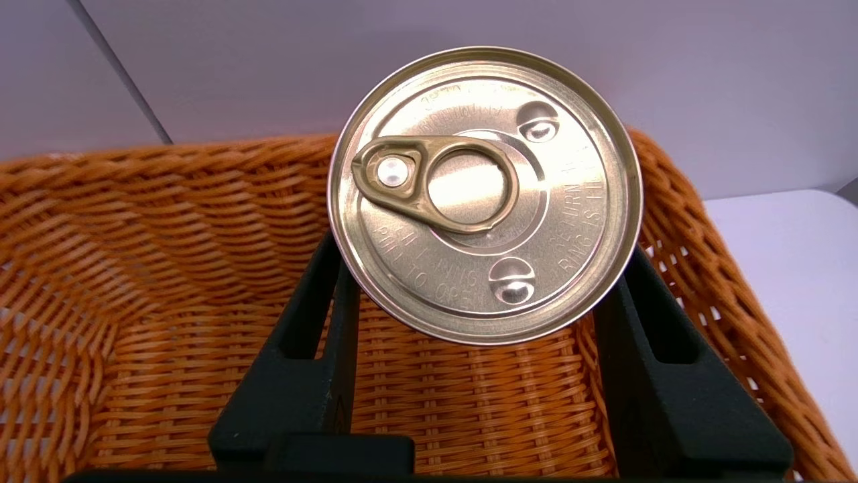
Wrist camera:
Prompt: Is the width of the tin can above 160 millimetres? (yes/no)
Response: No.

